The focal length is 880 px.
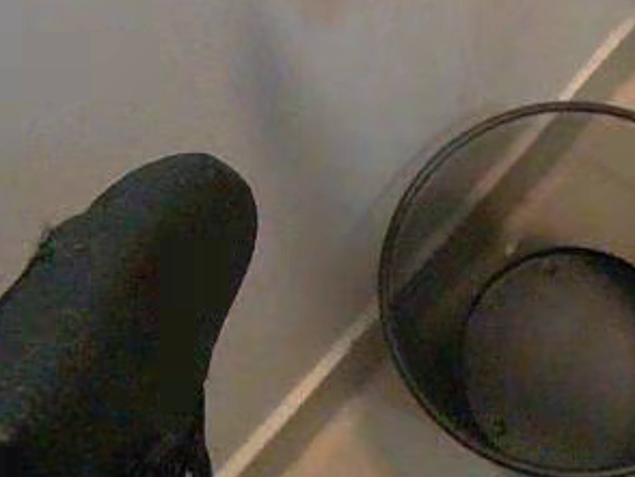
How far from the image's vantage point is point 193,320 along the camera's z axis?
88 millimetres

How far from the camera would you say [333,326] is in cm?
71.6

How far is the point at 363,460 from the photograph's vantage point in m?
0.794

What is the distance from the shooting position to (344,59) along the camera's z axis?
478mm

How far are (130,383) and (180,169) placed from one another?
0.089ft

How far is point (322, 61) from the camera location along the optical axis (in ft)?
1.517

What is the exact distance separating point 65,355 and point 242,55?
1.165 feet

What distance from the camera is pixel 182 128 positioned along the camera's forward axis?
41.3 centimetres

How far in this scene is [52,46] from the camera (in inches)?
13.04

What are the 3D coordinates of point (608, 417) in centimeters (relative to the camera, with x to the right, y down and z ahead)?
(25.3, 15.7, 76.0)

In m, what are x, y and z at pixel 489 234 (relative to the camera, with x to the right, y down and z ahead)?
(0.155, -0.004, 0.785)

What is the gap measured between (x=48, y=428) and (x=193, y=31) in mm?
327

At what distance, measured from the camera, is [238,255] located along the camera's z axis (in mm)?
103

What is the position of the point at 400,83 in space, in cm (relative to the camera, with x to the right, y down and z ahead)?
(5.1, -9.6, 53.6)

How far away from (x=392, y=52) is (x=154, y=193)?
43.6cm

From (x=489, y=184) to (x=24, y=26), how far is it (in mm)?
493

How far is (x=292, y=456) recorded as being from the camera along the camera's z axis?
787 mm
